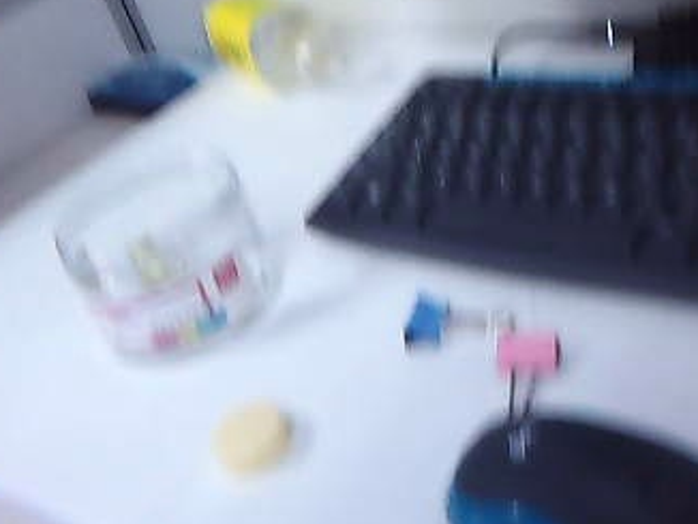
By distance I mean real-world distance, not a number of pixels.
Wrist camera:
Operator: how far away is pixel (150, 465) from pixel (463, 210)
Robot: About 19.2 cm
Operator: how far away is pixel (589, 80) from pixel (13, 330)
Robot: About 35.9 cm
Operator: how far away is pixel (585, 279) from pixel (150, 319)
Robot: About 20.8 cm
